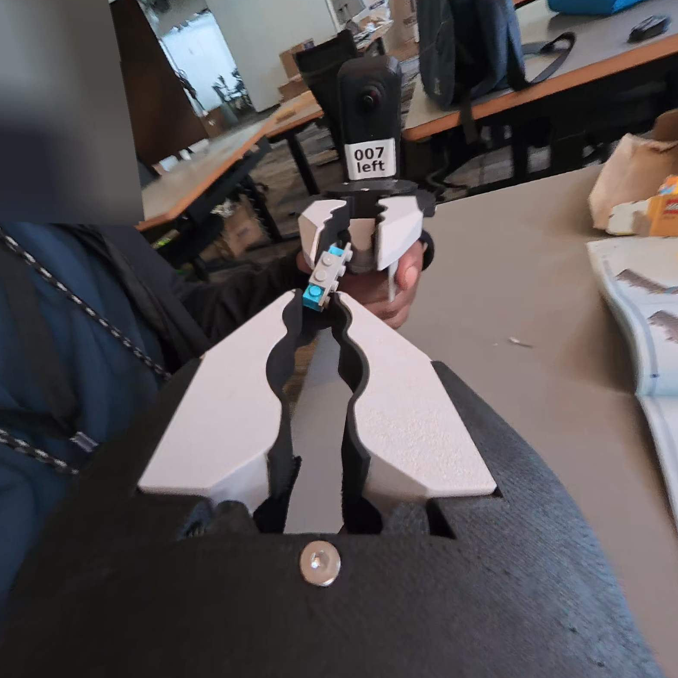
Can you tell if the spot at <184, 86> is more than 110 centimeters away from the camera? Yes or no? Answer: yes
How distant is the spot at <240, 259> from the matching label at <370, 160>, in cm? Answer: 257.4 centimeters
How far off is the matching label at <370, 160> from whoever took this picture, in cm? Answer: 27.6 centimeters
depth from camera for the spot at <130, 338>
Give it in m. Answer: 0.280 meters
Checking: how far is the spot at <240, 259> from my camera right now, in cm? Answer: 266.5 centimeters
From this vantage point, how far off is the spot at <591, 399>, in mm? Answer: 264 millimeters
